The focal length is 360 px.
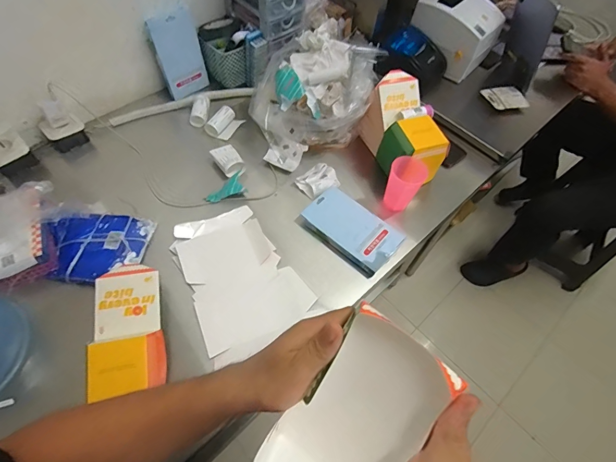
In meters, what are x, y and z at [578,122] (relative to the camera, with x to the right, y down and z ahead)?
(1.174, -0.471, 1.560)

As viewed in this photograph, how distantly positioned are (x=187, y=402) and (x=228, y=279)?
398mm

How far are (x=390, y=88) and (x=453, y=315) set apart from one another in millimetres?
1086

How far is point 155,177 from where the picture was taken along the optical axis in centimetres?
87.7

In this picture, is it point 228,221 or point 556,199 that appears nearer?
point 228,221

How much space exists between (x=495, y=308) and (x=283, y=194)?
3.908 ft

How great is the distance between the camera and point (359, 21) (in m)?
1.037

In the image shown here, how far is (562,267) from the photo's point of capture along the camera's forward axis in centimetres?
162.4

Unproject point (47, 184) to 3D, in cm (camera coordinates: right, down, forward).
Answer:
(-45.2, -8.1, 62.4)

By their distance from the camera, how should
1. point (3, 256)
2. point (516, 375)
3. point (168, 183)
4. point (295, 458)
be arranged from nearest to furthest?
point (295, 458) < point (3, 256) < point (168, 183) < point (516, 375)

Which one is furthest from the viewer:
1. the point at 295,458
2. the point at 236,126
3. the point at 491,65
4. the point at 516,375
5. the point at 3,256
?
the point at 516,375

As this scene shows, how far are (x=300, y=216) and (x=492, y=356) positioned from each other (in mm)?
1144

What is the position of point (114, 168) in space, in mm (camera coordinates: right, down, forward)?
(-470, -152, 875)

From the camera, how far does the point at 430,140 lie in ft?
2.635

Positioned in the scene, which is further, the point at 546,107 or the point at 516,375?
the point at 516,375

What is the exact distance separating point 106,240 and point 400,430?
652mm

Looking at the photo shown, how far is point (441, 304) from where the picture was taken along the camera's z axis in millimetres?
1578

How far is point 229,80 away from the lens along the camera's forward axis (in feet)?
3.354

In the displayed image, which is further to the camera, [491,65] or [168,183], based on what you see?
[491,65]

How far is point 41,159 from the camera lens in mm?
854

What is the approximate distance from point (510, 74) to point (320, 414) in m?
1.225

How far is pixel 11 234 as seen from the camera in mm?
671

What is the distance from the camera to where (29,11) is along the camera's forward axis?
2.624 ft
